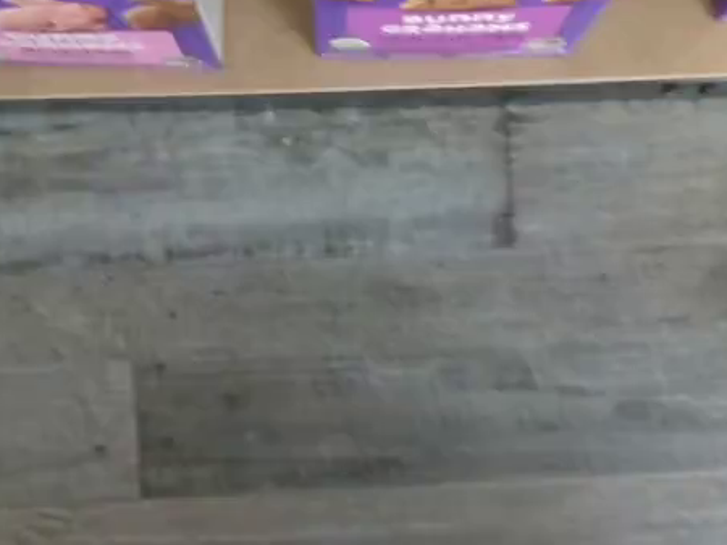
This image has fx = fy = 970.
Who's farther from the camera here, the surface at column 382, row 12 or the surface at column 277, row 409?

When the surface at column 382, row 12 and the surface at column 277, row 409 are compared by camera distance, the farther is the surface at column 277, row 409.

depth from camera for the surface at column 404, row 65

The z-distance from the camera to the surface at column 404, row 65 is 0.542 meters.

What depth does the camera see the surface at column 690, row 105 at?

The camera sees the surface at column 690, row 105 at a depth of 0.620 meters.

